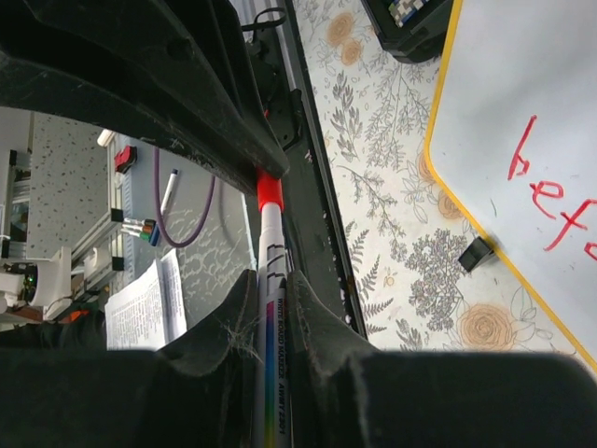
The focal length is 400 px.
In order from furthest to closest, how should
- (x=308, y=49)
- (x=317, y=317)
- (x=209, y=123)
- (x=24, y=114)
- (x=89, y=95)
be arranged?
(x=24, y=114) > (x=308, y=49) > (x=209, y=123) > (x=89, y=95) > (x=317, y=317)

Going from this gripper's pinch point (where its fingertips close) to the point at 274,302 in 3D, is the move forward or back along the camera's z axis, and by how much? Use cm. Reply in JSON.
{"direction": "back", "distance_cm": 2.2}

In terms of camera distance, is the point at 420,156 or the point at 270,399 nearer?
the point at 270,399

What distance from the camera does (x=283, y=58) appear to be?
1.760ft

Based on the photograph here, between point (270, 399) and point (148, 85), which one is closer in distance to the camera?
point (270, 399)

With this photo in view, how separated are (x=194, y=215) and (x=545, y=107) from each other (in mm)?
514

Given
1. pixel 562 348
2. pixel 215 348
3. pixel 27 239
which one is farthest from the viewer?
pixel 27 239

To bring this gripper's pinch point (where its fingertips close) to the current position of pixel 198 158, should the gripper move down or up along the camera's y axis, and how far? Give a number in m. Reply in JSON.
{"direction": "up", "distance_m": 0.047}

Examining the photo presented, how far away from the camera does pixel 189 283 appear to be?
0.612m

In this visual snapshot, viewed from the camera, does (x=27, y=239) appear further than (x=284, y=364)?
Yes

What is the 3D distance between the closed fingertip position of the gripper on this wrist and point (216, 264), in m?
0.436

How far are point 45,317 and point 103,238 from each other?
36.2 cm

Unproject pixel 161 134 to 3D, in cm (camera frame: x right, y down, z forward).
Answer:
(-5.2, -3.4, 15.0)

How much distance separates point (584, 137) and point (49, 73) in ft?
0.721

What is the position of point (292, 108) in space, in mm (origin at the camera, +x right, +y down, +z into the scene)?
(-8, -143, 505)

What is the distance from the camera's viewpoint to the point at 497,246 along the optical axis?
29.5 cm

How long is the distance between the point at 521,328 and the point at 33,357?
335 millimetres

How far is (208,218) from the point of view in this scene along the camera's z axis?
60.1 centimetres

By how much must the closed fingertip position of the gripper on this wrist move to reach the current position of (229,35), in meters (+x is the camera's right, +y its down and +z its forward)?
(-0.021, -0.102, 0.026)

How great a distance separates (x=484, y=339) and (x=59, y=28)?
0.331 meters

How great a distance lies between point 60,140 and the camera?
216.5 cm

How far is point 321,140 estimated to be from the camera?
48.0 cm

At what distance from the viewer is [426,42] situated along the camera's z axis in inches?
13.98

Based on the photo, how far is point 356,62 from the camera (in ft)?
1.473

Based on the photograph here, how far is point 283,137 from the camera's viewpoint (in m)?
0.505

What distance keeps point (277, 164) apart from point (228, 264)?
1.278 feet

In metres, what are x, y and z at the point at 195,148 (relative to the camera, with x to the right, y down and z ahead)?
(-0.041, -0.030, 0.158)
